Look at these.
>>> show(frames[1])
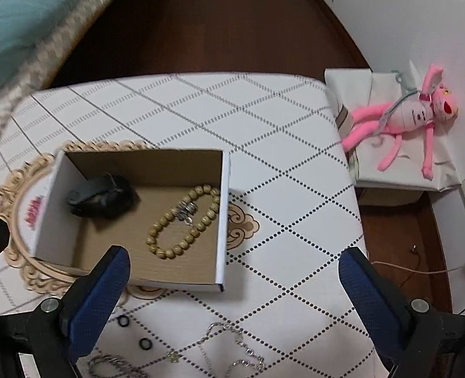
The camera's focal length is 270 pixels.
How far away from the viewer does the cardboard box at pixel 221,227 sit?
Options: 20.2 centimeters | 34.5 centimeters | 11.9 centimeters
20.2 centimeters
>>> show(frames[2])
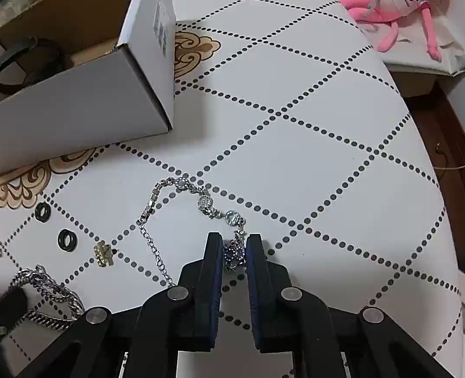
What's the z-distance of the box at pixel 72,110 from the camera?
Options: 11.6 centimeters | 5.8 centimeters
11.6 centimeters
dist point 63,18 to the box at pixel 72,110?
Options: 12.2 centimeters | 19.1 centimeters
12.2 centimeters
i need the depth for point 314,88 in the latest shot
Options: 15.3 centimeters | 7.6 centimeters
15.3 centimeters
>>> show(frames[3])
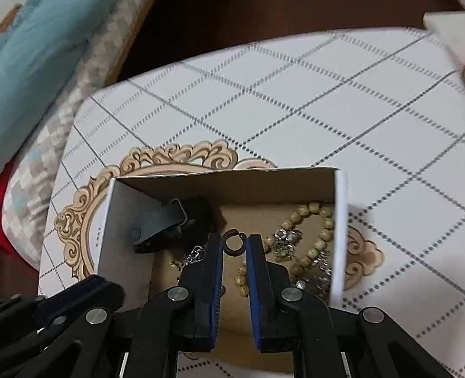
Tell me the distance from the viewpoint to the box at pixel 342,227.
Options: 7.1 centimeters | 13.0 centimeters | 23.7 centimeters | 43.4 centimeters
13.0 centimeters
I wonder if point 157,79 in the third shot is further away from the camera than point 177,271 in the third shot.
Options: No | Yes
Yes
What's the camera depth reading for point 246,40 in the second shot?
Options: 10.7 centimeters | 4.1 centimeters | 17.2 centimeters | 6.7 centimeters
17.2 centimeters
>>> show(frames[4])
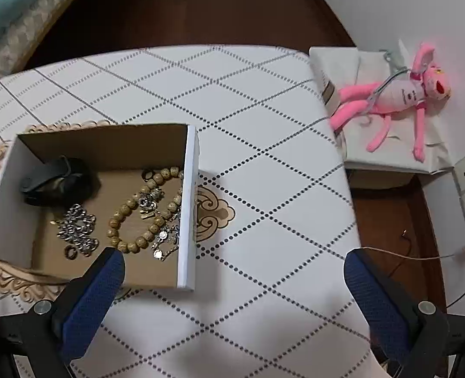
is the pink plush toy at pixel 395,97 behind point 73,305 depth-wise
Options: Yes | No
Yes
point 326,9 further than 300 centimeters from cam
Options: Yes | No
No
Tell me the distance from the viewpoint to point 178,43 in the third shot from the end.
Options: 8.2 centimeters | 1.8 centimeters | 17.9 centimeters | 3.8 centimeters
17.9 centimeters
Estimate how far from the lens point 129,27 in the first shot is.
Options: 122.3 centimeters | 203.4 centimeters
122.3 centimeters
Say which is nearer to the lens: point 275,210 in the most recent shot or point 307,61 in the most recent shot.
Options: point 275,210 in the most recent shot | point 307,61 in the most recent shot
point 275,210 in the most recent shot
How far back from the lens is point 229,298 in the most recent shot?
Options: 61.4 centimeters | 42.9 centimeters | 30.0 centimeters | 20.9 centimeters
20.9 centimeters
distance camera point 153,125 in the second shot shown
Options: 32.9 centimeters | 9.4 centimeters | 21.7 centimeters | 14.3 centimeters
14.3 centimeters
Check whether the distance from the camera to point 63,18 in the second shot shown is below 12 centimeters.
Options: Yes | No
No
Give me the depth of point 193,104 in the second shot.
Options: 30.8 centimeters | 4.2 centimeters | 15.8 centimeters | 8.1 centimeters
15.8 centimeters
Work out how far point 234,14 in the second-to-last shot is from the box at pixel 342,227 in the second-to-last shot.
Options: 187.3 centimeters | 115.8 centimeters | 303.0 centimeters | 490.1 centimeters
115.8 centimeters
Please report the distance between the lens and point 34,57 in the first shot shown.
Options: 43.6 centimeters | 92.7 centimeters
43.6 centimeters
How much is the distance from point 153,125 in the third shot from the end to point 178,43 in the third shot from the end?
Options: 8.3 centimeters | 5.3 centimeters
8.3 centimeters
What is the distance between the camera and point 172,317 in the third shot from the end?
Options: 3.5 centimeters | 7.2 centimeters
7.2 centimeters
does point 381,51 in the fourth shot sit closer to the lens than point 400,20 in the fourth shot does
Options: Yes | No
No
